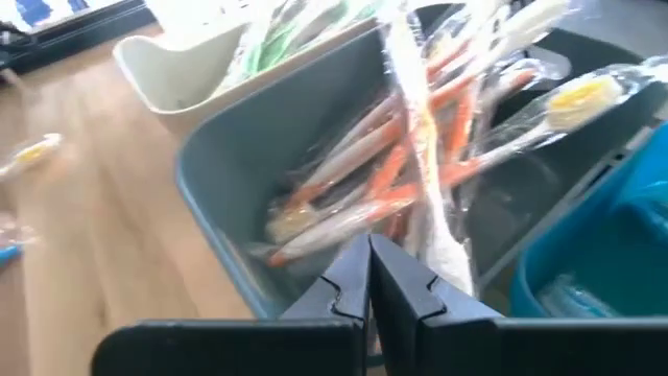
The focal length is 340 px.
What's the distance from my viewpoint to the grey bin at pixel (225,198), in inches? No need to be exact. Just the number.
7

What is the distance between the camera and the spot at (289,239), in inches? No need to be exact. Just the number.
7

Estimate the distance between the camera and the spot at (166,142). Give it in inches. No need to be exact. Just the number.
12

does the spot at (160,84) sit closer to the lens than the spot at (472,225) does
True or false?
False

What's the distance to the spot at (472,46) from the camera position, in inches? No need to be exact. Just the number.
7

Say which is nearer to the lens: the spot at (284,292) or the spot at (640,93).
spot at (640,93)

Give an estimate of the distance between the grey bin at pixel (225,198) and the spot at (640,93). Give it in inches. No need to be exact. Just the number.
8

